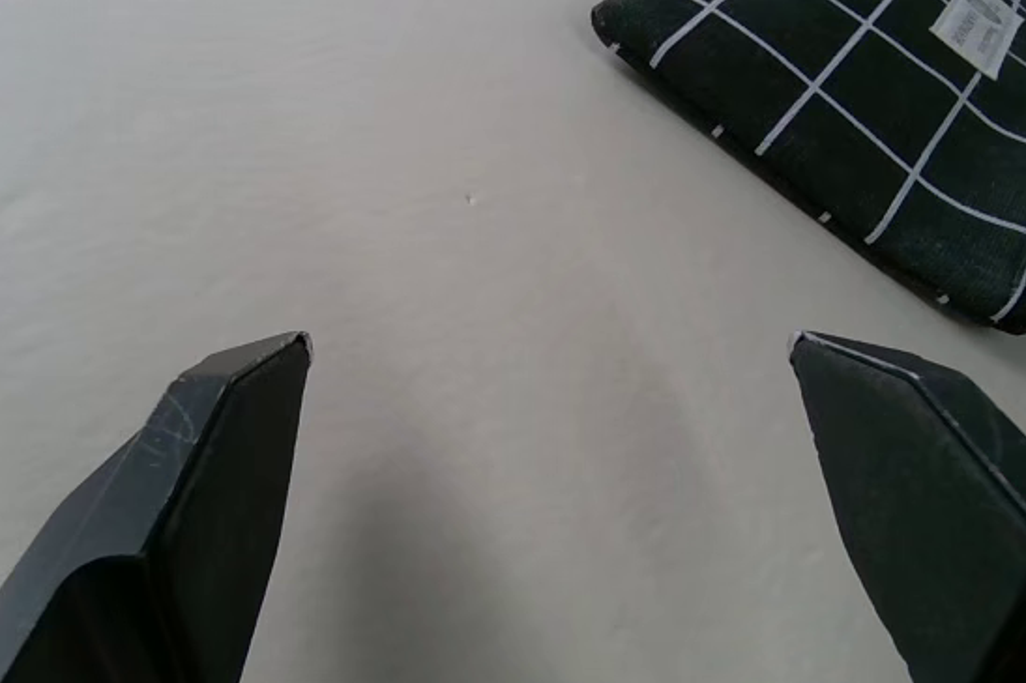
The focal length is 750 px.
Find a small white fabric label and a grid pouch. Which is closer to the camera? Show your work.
Small white fabric label: pixel (978, 25), depth ~ 23.8 cm
Grid pouch: pixel (854, 34), depth ~ 21.4 cm
Compare the depths: 21.4 < 23.8
Closer to the camera: grid pouch
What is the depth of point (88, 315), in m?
0.124
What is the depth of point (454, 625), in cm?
11.5
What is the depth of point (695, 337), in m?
0.159
